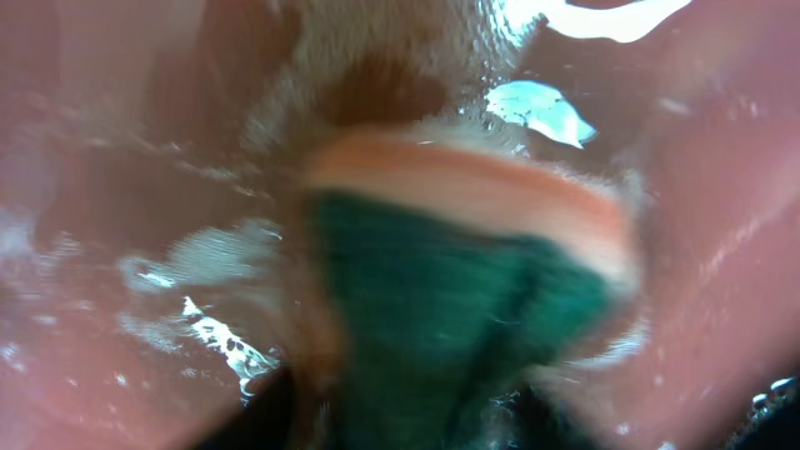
- How much up or down, in tool terms, separates the jaws' aim from the sponge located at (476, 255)?
- Up 35 millimeters
- Find the depth of the sponge.
- ~75 millimeters
- Camera view: the sponge left or right of the gripper?
- Right
